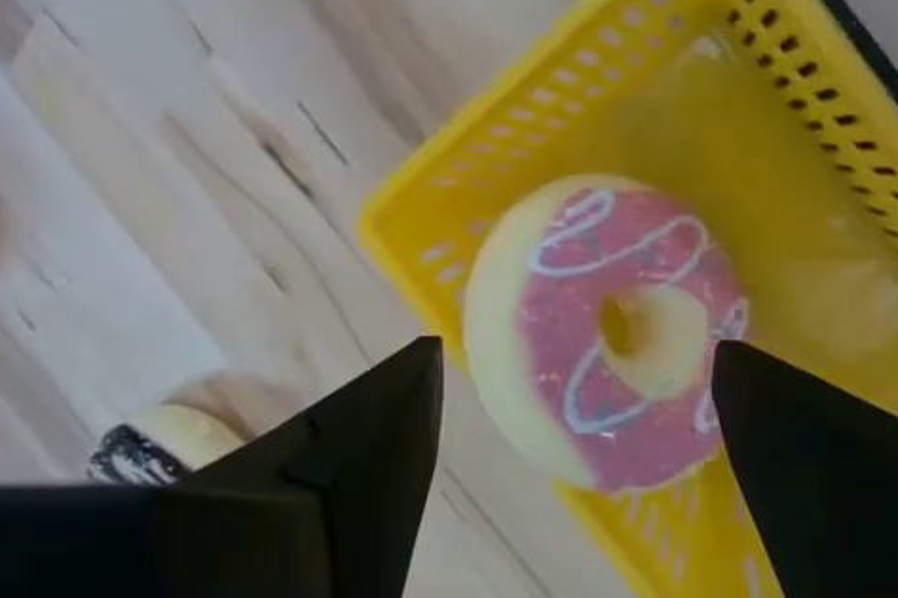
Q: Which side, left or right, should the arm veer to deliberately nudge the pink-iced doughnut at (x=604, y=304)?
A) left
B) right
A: B) right
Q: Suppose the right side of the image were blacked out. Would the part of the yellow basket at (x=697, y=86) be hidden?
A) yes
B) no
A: A) yes
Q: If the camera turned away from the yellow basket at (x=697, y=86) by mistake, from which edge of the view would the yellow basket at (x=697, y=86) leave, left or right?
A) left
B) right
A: B) right
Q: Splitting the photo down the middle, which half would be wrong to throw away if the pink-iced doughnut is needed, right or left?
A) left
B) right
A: B) right
